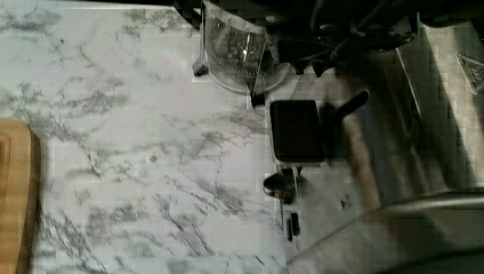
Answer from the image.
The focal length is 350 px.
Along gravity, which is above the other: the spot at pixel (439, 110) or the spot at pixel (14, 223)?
The spot at pixel (439, 110)

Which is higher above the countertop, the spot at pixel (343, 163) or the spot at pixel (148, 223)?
The spot at pixel (343, 163)

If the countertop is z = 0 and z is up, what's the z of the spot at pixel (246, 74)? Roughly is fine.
36 millimetres

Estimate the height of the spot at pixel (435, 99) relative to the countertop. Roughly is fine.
184 millimetres

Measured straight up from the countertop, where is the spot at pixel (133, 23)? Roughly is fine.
0 millimetres

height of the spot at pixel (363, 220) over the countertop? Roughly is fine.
152 millimetres

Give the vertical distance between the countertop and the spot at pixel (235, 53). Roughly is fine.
54 millimetres

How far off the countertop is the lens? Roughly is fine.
298 millimetres

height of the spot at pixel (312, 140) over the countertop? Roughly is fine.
138 millimetres

